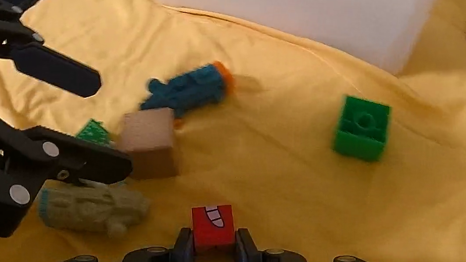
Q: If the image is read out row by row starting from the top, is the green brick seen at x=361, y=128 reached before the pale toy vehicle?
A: Yes.
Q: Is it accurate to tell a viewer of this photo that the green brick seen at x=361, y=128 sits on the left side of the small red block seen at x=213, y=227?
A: No.
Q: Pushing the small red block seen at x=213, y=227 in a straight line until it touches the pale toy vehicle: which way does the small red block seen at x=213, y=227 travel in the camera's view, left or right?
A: Left.
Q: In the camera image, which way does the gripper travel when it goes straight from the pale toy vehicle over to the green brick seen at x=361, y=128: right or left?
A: Right.
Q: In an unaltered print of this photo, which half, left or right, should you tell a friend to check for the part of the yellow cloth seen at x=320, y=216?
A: Right.
